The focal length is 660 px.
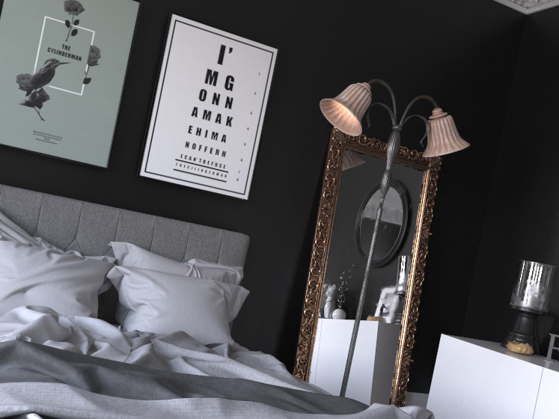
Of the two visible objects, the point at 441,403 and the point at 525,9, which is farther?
the point at 525,9

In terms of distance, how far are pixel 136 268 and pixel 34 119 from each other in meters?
1.10

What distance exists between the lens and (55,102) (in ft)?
13.1

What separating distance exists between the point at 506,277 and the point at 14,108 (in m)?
3.70

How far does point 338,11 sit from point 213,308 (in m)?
2.39

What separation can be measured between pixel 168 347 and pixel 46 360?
3.30 ft

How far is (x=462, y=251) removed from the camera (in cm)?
540

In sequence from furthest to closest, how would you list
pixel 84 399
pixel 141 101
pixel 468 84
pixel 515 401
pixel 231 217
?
1. pixel 468 84
2. pixel 231 217
3. pixel 141 101
4. pixel 515 401
5. pixel 84 399

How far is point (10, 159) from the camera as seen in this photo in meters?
3.95

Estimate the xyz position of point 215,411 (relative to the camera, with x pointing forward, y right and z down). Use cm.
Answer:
(212, -21, 66)

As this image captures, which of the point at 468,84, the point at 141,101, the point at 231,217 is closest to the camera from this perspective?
the point at 141,101

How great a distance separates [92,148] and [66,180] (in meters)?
0.25

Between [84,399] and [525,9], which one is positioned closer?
[84,399]

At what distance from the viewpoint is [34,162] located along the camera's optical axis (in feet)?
13.1

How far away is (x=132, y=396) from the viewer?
2.11 m

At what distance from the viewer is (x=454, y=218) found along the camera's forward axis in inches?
211

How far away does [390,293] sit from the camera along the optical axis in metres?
4.98

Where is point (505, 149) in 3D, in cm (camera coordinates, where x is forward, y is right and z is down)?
(545, 183, -49)

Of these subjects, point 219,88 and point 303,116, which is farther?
point 303,116

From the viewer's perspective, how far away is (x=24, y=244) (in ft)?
11.6

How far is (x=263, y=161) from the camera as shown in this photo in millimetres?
4635

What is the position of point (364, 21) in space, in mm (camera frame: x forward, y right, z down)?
(4924, 615, -1370)

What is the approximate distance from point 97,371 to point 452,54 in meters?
4.08
